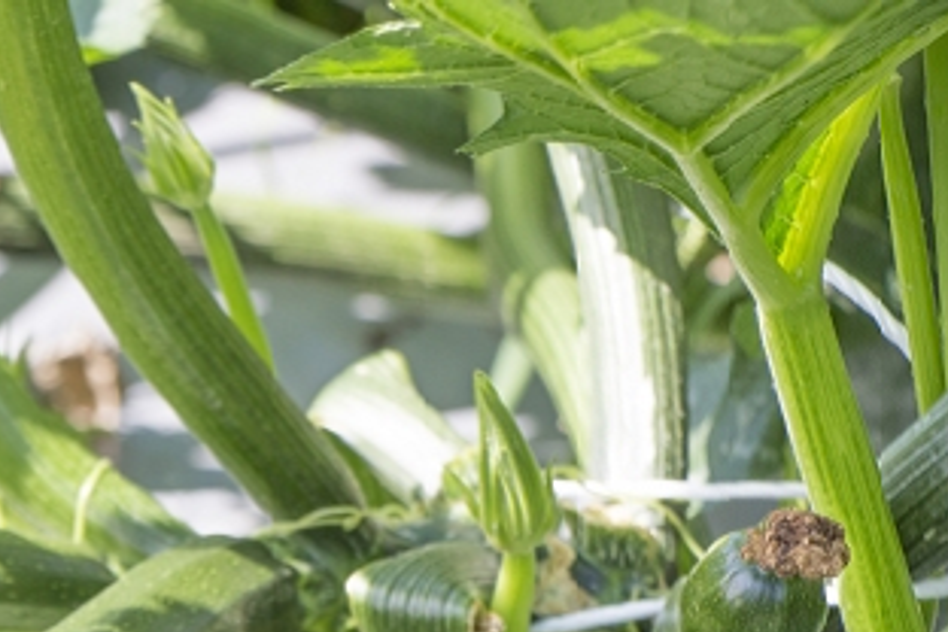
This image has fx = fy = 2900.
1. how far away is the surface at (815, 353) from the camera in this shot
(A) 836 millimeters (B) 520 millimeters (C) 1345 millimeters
(A) 836 millimeters
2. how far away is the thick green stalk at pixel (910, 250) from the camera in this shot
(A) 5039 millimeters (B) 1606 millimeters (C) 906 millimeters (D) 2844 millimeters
(C) 906 millimeters
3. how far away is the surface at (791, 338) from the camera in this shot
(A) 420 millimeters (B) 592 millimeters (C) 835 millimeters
(C) 835 millimeters
